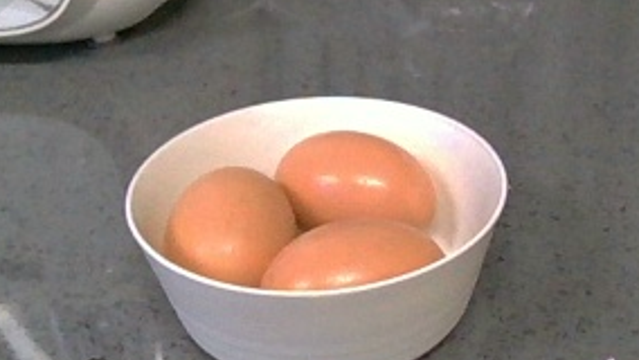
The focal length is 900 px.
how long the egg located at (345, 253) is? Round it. about 5 centimetres
